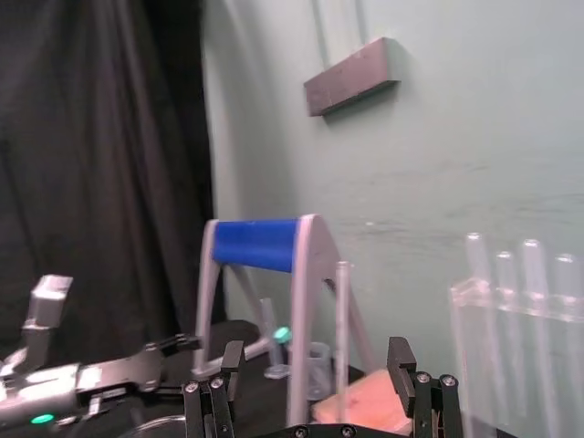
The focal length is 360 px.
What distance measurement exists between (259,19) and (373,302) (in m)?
0.886

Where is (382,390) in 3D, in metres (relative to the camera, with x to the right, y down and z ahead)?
(0.105, 0.200, 0.432)

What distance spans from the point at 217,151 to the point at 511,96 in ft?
3.702

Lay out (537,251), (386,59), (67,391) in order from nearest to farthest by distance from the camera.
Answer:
(537,251) → (67,391) → (386,59)

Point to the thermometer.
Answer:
(342, 311)

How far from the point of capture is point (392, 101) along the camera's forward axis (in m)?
0.753

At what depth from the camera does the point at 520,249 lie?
23.73 inches

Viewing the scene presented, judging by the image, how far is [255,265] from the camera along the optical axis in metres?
0.531

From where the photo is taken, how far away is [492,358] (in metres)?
0.362

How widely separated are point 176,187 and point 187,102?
40.6cm

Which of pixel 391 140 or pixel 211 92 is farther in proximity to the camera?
pixel 211 92

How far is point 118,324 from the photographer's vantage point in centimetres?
116.2

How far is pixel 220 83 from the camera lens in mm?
1342

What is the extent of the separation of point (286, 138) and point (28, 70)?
2.698 feet

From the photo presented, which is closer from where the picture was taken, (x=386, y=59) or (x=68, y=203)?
(x=386, y=59)

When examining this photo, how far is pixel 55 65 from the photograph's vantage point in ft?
3.677

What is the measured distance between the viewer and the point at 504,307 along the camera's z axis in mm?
317

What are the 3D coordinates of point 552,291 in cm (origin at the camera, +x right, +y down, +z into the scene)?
(41.4, 10.8, 57.4)
